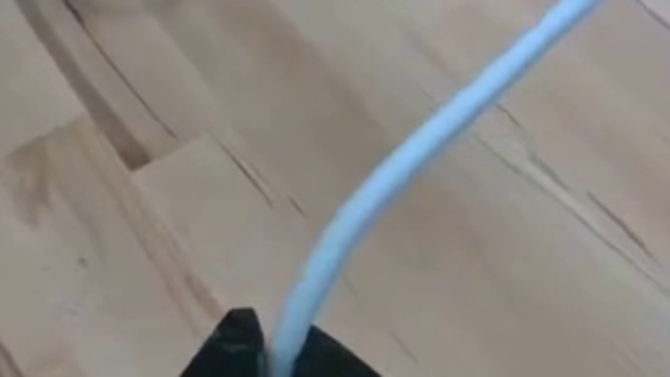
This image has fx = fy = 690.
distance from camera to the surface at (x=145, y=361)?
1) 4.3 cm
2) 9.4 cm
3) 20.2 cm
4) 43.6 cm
3
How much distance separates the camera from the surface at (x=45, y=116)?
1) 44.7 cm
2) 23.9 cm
2
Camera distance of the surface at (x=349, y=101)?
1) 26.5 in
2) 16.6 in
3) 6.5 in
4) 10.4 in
4
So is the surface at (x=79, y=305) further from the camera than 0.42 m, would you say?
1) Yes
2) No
2
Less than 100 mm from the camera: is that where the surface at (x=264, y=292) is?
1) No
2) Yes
1
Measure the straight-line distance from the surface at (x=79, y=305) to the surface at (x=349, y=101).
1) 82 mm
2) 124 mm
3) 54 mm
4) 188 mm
2
